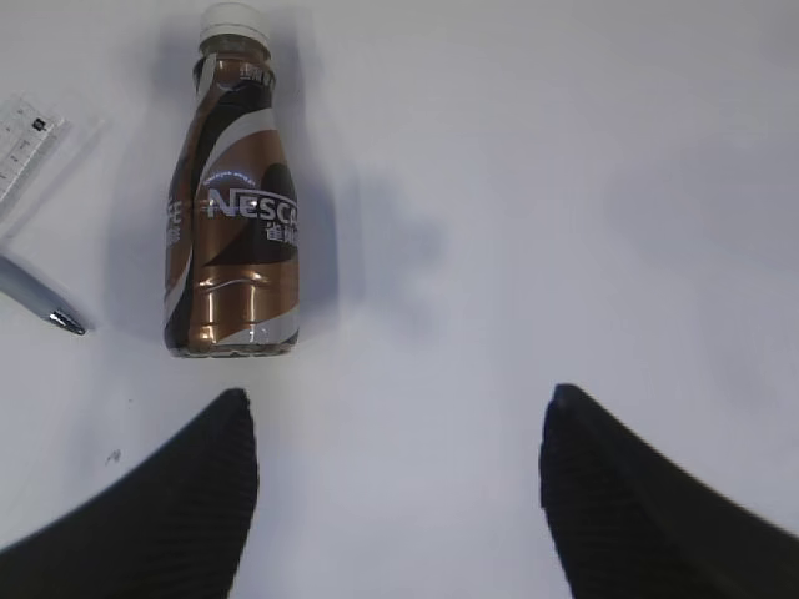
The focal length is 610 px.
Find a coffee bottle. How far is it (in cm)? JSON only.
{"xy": [231, 298], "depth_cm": 25.1}
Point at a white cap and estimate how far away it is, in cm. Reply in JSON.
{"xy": [242, 24], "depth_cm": 28.7}
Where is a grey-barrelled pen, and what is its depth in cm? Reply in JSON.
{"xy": [20, 286], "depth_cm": 29.5}
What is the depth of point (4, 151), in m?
0.290
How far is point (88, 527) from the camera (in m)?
0.074
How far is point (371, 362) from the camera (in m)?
0.312
